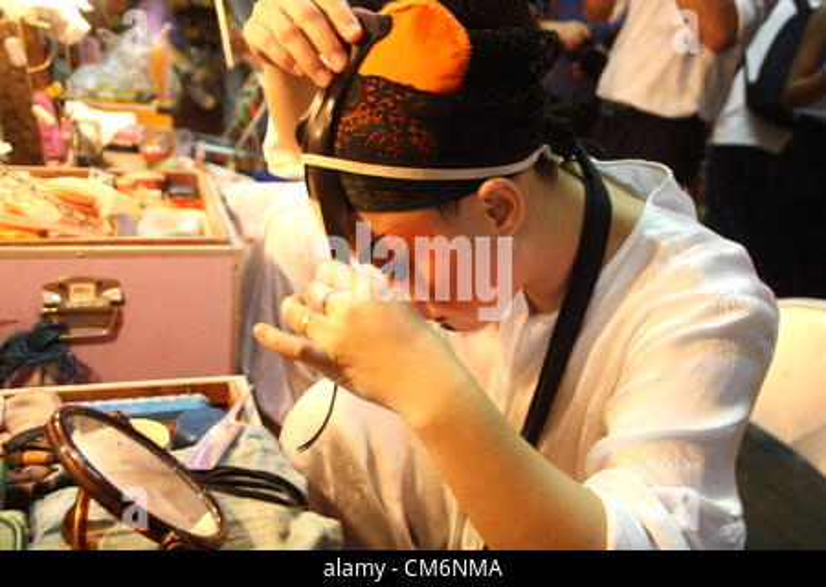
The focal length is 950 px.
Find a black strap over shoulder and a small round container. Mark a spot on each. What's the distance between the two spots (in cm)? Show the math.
Black strap over shoulder: pixel (573, 292), depth ≈ 88.3 cm
Small round container: pixel (195, 426), depth ≈ 89.6 cm
Difference across the image ≈ 37.4 cm
Depth difference = 89.6 - 88.3 = 1.3 cm
Distance = √(difference across the image² + depth difference²) = √(37.4² + 1.3²) = 37.4 cm
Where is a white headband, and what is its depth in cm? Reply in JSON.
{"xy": [428, 171], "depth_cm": 75.7}
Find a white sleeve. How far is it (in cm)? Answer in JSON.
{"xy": [681, 422], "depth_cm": 75.7}
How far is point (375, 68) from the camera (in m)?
0.745
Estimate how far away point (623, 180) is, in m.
0.957
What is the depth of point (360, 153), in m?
0.753
